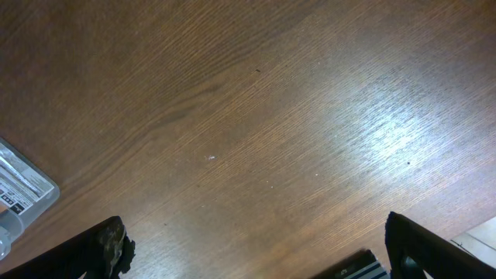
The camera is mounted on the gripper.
To be level with the container at (x=29, y=193), the gripper must still advance 0.154 meters.
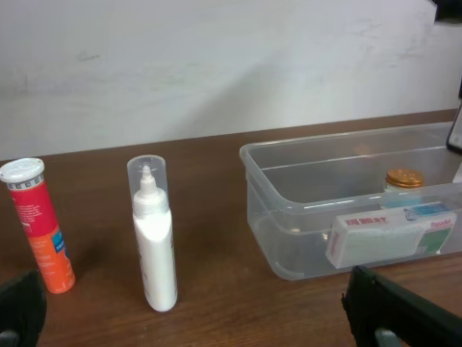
To be level with the white bottle at (x=151, y=206), the gripper must still advance 0.133 meters.
